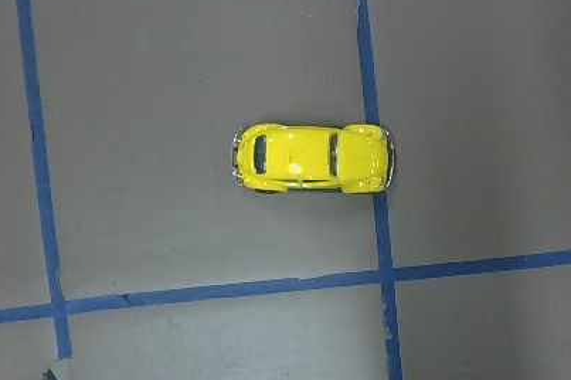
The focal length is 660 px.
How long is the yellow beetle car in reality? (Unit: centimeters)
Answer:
11.4
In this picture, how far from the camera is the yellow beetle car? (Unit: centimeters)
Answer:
45.1
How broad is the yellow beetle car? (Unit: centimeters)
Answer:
4.3
